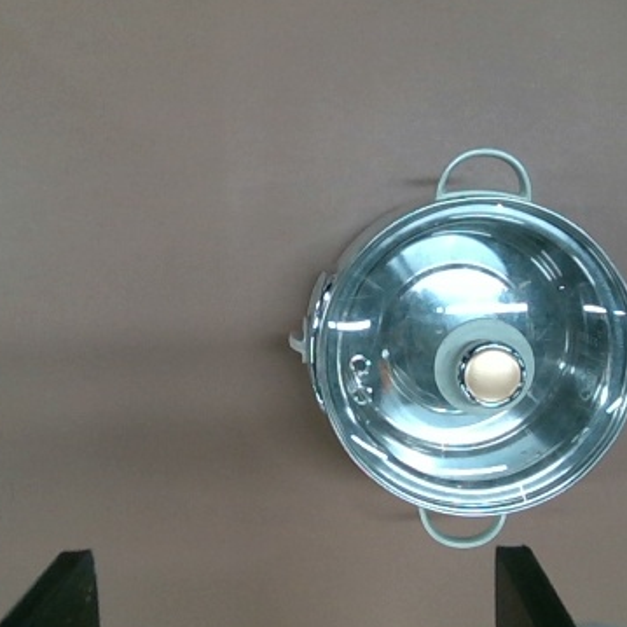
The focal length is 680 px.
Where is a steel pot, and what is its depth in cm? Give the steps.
Position in the image: (467, 344)
Endpoints: (356, 463), (593, 241)
Size in pixels = √((593 - 356)² + (463 - 241)²) = 325 px
Real size ≈ 23.7 cm
Distance = focal length × real size / size in pixels = 680 × 23.7 / 325 = 49.6 cm
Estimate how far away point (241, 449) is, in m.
0.645
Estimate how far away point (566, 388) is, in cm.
53.7
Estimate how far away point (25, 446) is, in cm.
64.7
